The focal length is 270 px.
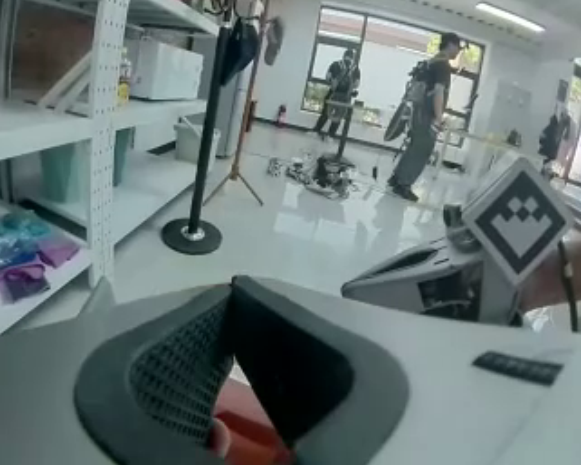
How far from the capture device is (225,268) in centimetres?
118.4

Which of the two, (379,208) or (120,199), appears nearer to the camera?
(120,199)

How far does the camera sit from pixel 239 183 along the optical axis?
2042 millimetres

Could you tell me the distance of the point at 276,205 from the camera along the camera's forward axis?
1.879m

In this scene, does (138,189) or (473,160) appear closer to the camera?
(138,189)

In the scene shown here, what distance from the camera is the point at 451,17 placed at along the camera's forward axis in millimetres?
4072

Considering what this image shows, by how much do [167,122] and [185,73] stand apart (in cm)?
117.1

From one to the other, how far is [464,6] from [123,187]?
6036 millimetres

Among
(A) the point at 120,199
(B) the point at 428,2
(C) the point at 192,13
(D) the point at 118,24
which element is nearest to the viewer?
(D) the point at 118,24

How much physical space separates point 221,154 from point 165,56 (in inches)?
61.52

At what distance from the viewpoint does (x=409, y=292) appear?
0.233m

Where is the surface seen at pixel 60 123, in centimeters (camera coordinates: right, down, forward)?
(-52.8, -22.4, 45.6)

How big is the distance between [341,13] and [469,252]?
18.157 feet

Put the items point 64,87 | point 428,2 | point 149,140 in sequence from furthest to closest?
point 428,2
point 149,140
point 64,87

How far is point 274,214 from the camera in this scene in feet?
5.706

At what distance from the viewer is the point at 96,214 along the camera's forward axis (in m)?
0.713

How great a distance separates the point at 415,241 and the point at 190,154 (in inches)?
63.55

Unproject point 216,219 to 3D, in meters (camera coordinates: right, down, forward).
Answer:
(-0.409, -0.061, 1.503)

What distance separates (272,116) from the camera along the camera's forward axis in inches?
188.24

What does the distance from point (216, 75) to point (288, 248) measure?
91.7 cm

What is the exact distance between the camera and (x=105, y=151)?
652 millimetres

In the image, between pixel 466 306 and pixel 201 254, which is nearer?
pixel 466 306

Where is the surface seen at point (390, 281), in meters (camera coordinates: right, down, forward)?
(0.084, 0.043, 0.240)
